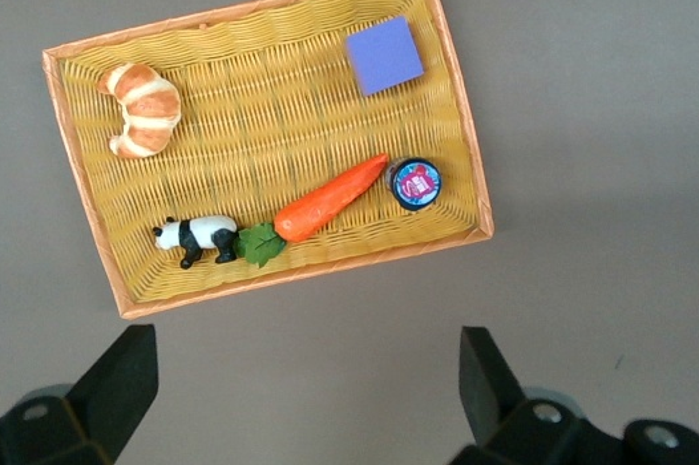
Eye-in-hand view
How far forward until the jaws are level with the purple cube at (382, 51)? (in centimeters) 35.3
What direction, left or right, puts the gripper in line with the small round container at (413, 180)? right
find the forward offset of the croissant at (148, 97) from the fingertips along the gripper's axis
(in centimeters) 36.4
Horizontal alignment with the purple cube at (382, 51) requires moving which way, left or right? right
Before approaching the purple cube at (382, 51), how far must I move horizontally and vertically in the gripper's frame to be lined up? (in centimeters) 5.0 to the right, 14.1 up
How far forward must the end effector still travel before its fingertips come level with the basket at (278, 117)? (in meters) 0.414
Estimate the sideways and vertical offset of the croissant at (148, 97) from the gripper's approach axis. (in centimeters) 18.5 to the left, 9.6 up
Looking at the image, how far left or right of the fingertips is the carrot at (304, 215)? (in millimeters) 28 to the left
